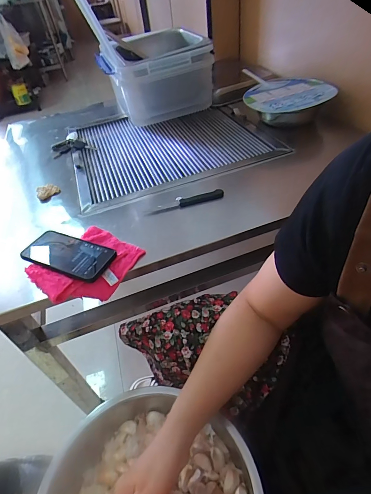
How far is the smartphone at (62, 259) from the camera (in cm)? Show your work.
Edges: (30, 244), (107, 268)
Physical span across the view ~ 13.5 cm
Apparent span = sqrt((107 - 30)**2 + (268 - 244)**2) = 81 px
Focal length ~ 300 px
Depth = focal length * physical span / apparent span = 300 * 13.5 / 81 = 50.0 cm
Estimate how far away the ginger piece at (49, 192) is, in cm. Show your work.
Edges: (36, 196), (60, 189)
Physical span across the view ~ 5.6 cm
Apparent span = sqrt((60 - 36)**2 + (196 - 189)**2) = 25 px
Depth = focal length * physical span / apparent span = 300 * 5.6 / 25 = 67.2 cm
